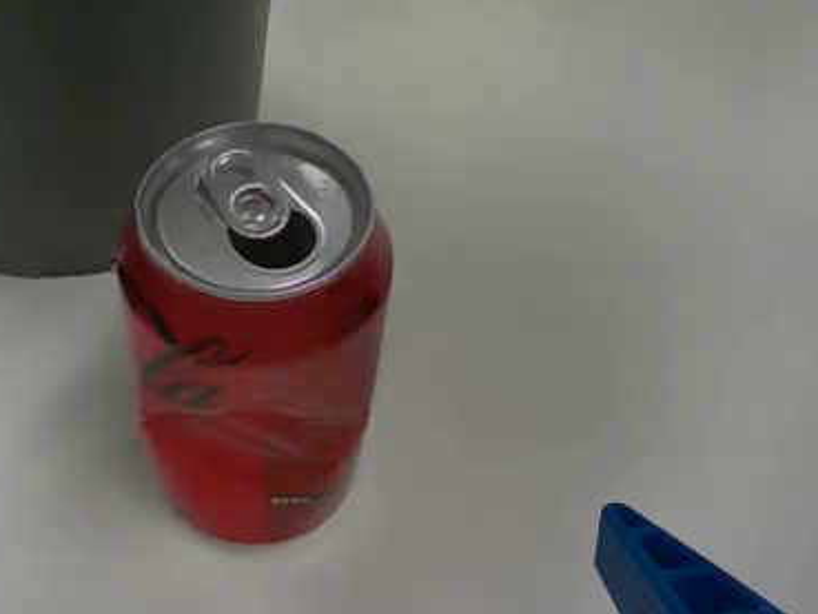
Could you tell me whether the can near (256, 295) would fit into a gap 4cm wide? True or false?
false
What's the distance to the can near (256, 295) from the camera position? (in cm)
Depth: 18.3cm.
